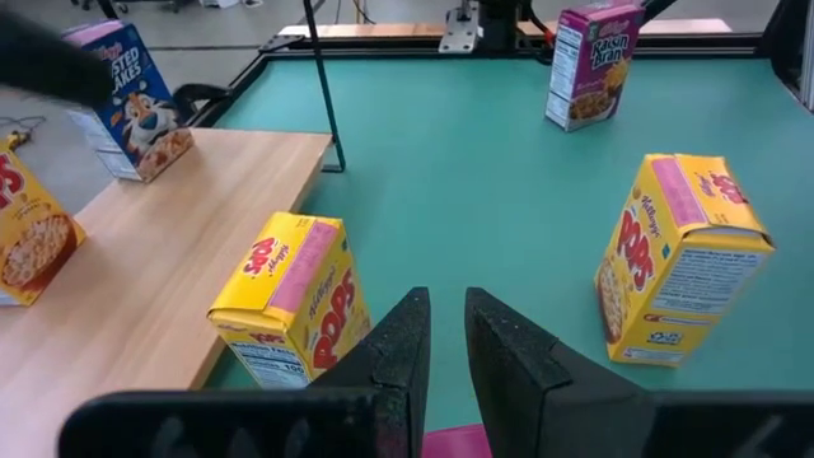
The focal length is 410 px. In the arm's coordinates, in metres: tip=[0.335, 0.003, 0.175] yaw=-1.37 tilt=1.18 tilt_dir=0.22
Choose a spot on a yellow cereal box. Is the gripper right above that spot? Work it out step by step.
Yellow cereal box: at (691, 247)
Where the gripper would land: below the picture
Error right in the picture ≈ 0.121 m
Error up in the picture ≈ 0.071 m
Picture right, in the arm's axes = (cos(yaw), sin(yaw)) = (cos(-1.37), sin(-1.37)) = (0.199, -0.980)
Picture up, in the arm's axes = (-sin(yaw), cos(yaw)) = (0.980, 0.199)
Move = error right * picture right + error up * picture up = 0.121 * (0.199, -0.980) + 0.071 * (0.980, 0.199) = (0.094, -0.104) m
Target = tip + move = (0.335, 0.003) + (0.094, -0.104) = (0.429, -0.101) m
Length of the move = sqrt(0.094^2 + (-0.104)^2) = 0.140 m
Lined up (within 0.02 m)? 0.140 >= 0.02, so no
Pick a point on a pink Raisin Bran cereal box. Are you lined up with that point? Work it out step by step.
Pink Raisin Bran cereal box: at (598, 27)
Where the gripper would land: below the picture
Error right in the picture ≈ 0.172 m
Error up in the picture ≈ 0.362 m
Picture right, in the arm's axes = (cos(yaw), sin(yaw)) = (cos(-1.37), sin(-1.37)) = (0.199, -0.980)
Picture up, in the arm's axes = (-sin(yaw), cos(yaw)) = (0.980, 0.199)
Move = error right * picture right + error up * picture up = 0.172 * (0.199, -0.980) + 0.362 * (0.980, 0.199) = (0.389, -0.097) m
Target = tip + move = (0.335, 0.003) + (0.389, -0.097) = (0.724, -0.094) m
Length of the move = sqrt(0.389^2 + (-0.097)^2) = 0.401 m
Lined up (within 0.02 m)? 0.401 >= 0.02, so no
